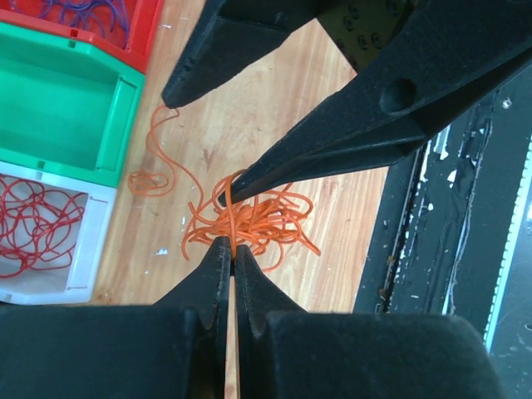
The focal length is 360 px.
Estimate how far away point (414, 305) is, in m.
0.411
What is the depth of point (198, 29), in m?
0.130
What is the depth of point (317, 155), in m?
0.124
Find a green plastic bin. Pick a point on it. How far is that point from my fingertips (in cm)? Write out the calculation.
Where the fingertips would meet: pixel (232, 248), depth ≈ 14.9 cm
Green plastic bin: pixel (26, 100), depth ≈ 39.2 cm
Ahead = object depth - fingertip depth = 39.2 - 14.9 = 24.3 cm
Right of the fingertips ≈ -22.9 cm
Down from the fingertips ≈ -13.2 cm
Distance = √(ahead² + right² + down²) = √(24.3² + (-22.9)² + (-13.2)²) = 35.9 cm
